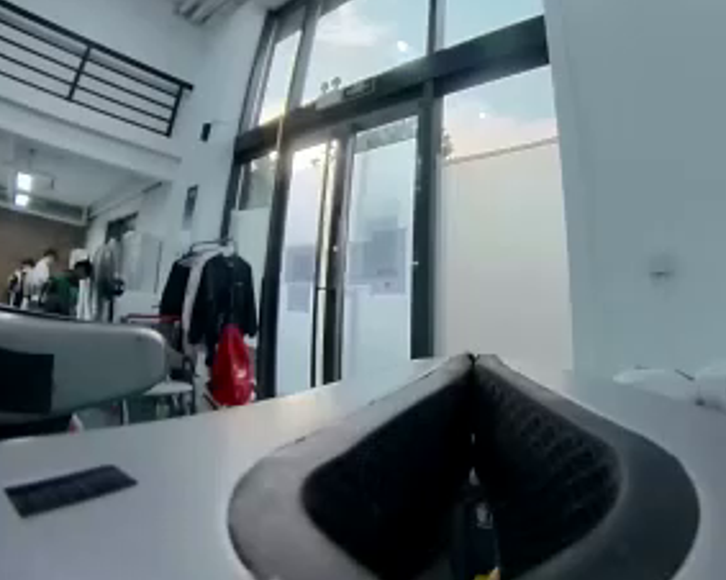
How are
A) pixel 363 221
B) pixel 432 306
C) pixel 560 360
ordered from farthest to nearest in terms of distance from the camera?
pixel 363 221 → pixel 432 306 → pixel 560 360

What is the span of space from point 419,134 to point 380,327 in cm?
128.1

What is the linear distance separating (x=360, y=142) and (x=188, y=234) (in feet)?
7.423

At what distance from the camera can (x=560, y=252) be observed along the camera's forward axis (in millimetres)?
1784

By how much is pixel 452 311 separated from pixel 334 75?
2.242 metres

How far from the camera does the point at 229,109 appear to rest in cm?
405.6

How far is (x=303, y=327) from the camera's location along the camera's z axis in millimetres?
3116

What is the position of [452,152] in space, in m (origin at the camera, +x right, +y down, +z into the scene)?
(0.537, -0.841, 2.268)

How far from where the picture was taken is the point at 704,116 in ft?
3.323

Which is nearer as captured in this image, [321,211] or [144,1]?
[321,211]

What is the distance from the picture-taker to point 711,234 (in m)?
1.052

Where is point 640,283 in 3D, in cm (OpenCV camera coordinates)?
(103.6, 3.2, 126.2)

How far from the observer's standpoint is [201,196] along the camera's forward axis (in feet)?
13.165

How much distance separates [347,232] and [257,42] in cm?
301.5

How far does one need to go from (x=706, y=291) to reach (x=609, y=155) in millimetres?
681

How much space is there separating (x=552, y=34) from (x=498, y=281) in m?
1.344

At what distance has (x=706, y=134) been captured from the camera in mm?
1016

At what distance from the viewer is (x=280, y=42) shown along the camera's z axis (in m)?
3.928

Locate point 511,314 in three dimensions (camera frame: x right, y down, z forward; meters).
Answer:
(0.765, 0.154, 1.986)

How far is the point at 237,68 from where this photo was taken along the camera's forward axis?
405.5cm

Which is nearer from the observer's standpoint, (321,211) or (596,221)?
(596,221)

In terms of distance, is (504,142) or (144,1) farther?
(144,1)

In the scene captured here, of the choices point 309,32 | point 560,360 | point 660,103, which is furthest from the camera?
point 309,32
